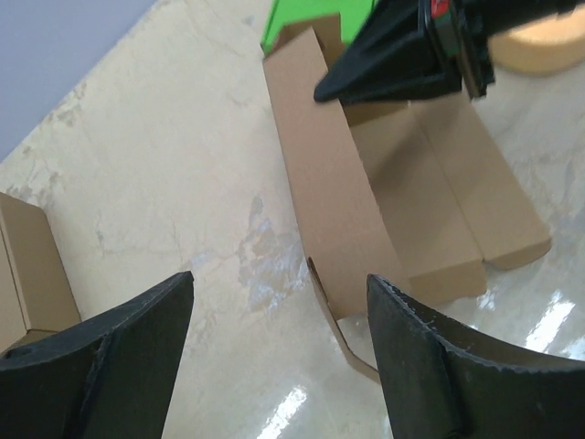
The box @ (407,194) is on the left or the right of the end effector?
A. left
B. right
B
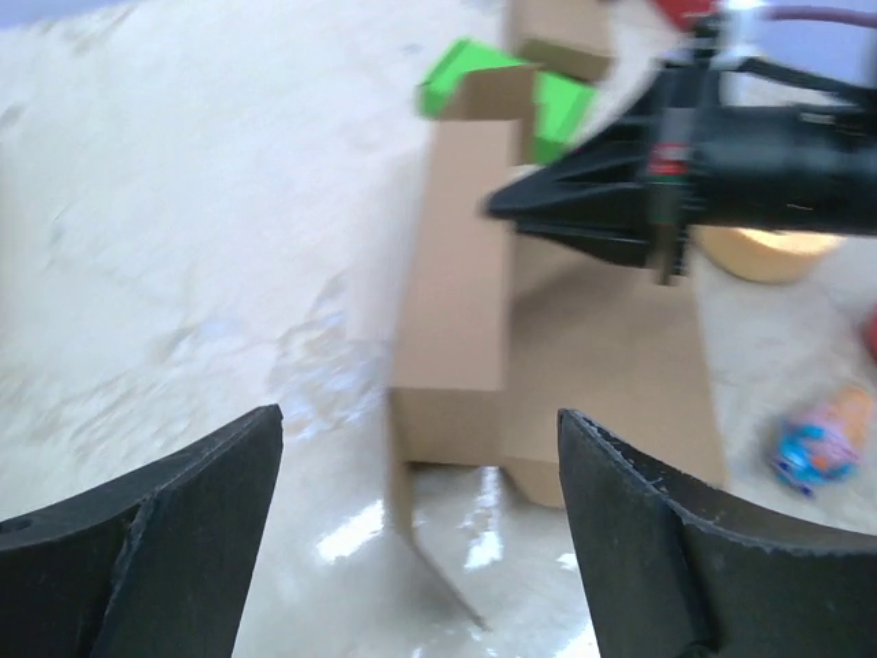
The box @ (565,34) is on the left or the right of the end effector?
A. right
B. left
A
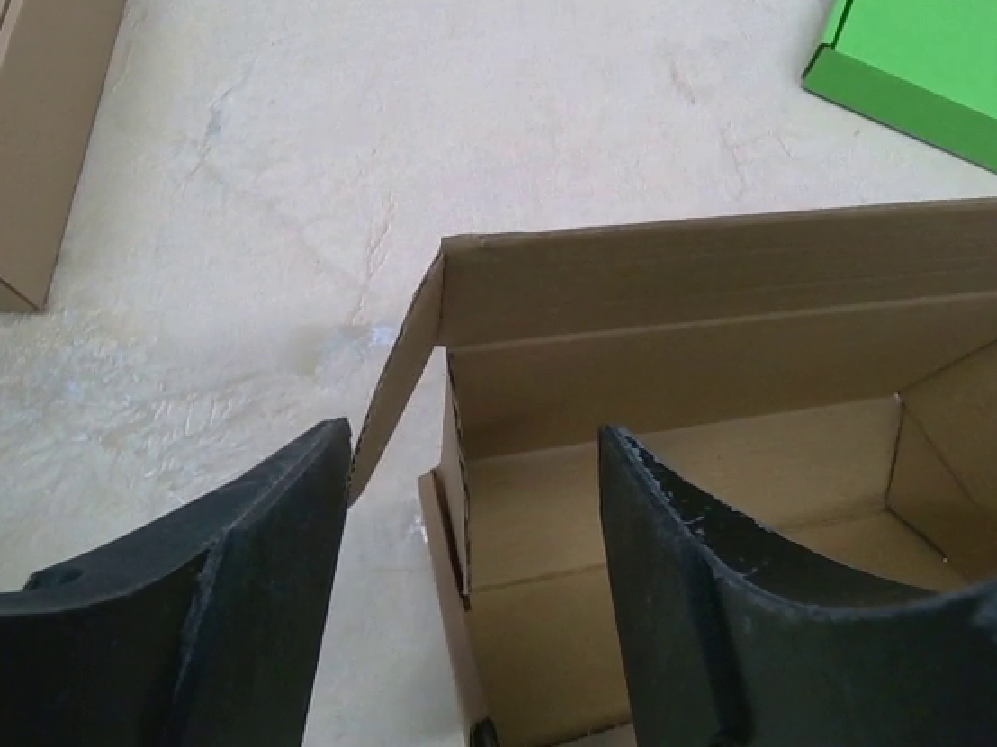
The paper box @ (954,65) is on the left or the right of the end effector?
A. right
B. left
A
